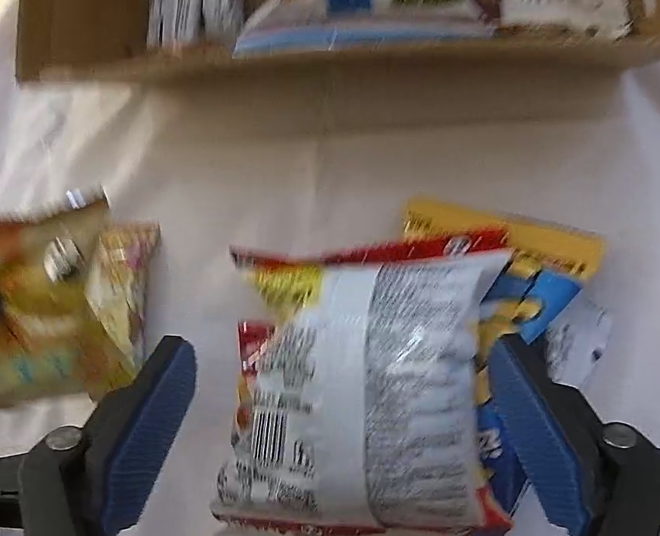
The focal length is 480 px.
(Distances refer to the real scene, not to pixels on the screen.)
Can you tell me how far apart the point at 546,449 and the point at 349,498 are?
6.6 centimetres

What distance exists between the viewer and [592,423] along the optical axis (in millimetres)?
77

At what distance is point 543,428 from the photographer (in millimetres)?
82

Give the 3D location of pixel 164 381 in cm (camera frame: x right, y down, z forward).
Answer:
(-3.6, 2.5, 9.8)

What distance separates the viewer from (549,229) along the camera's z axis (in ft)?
0.50

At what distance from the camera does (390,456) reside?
12.2 centimetres

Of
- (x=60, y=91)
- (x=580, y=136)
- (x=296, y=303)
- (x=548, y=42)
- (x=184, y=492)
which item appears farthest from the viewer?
(x=60, y=91)

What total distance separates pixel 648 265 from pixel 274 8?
180 millimetres

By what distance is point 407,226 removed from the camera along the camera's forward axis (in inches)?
6.98

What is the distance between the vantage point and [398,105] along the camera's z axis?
202 millimetres

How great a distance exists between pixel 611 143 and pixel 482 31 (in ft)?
0.23

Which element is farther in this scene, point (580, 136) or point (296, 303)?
point (580, 136)

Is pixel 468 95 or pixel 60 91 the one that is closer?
pixel 468 95

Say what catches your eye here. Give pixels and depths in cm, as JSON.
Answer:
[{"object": "silver bag", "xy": [360, 384], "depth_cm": 12.6}]

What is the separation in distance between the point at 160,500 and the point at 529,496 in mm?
165

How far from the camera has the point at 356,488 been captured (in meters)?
0.12

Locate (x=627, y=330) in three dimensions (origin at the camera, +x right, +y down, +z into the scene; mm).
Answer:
(113, 27, 155)

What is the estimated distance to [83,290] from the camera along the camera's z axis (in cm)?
16.2
